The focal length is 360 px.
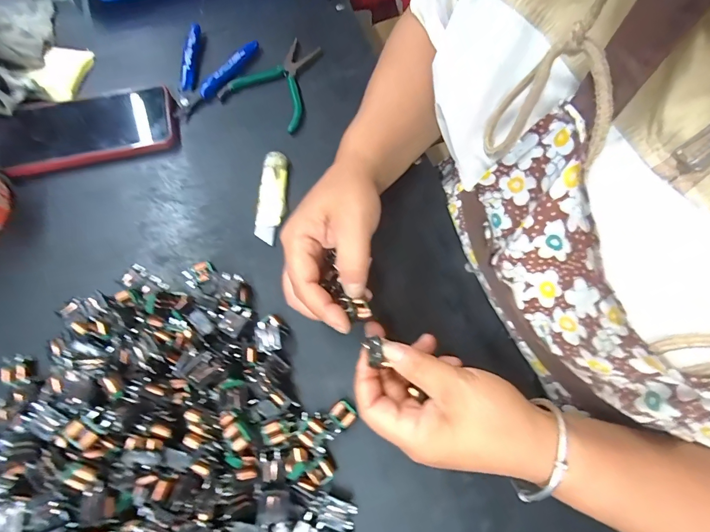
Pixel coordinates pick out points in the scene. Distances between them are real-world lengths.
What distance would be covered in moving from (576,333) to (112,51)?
0.57 m

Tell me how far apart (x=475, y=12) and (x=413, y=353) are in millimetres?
210

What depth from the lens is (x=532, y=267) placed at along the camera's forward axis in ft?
0.75

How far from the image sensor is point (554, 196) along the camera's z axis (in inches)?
7.87

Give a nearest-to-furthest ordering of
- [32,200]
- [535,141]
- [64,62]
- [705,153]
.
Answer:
1. [705,153]
2. [535,141]
3. [32,200]
4. [64,62]

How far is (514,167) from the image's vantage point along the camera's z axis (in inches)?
8.92

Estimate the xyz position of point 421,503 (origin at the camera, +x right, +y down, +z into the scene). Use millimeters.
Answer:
(50, 178, 273)

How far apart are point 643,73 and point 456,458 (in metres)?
0.21

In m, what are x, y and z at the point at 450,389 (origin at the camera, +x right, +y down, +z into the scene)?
(0.057, 0.074, 0.217)

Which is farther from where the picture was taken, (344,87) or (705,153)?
(344,87)

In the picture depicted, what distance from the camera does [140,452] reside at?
0.738ft

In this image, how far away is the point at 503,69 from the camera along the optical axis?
8.59 inches

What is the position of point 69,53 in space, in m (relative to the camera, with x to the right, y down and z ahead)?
(-0.311, -0.231, 0.396)

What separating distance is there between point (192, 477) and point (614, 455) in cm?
26.5

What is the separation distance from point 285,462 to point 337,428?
0.142ft

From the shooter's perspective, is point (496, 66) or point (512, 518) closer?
point (496, 66)

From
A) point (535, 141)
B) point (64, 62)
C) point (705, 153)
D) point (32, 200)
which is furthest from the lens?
point (64, 62)

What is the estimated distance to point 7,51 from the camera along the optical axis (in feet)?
1.22

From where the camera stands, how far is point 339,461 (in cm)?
27.9

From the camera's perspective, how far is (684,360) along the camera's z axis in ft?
0.59

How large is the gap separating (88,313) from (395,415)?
0.827ft

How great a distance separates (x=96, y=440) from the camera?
9.28 inches

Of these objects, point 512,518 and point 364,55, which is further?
point 364,55
